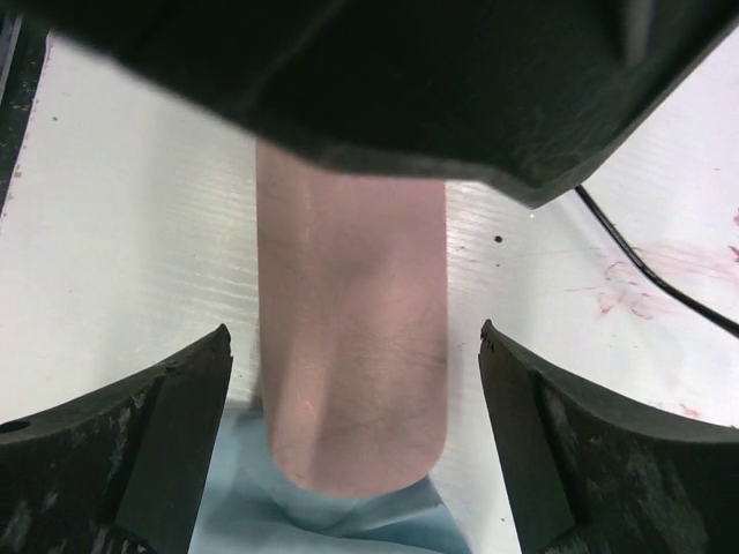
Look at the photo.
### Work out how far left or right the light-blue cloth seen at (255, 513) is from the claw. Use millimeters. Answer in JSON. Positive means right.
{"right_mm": -38}

